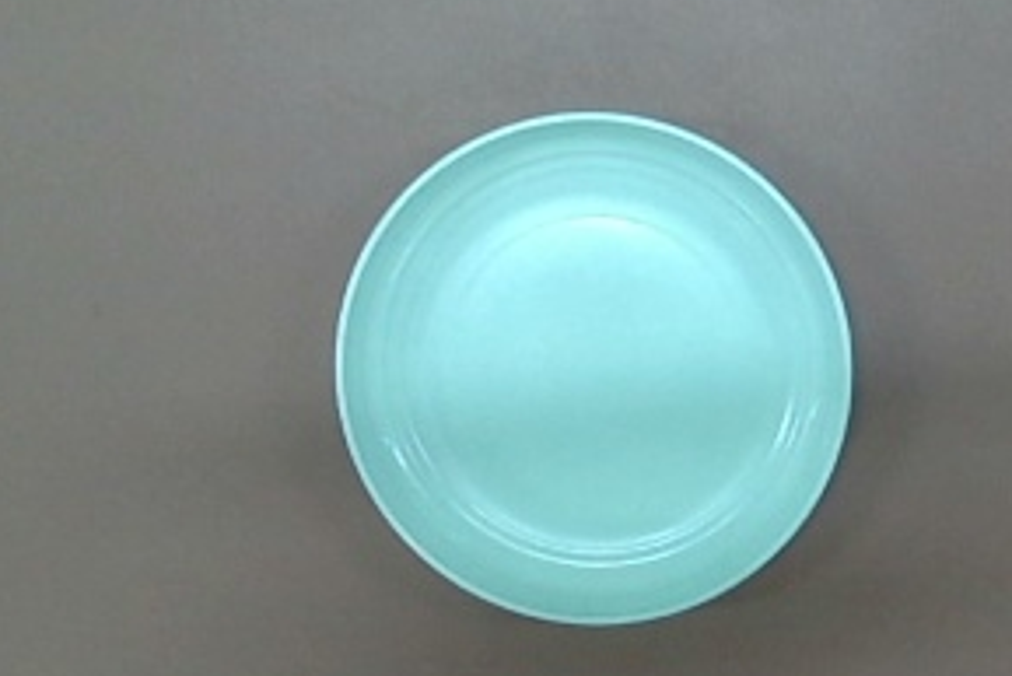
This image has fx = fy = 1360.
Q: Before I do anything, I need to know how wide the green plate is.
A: Best guess: 0.198 m.
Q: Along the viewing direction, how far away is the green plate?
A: Estimated at 0.539 m.
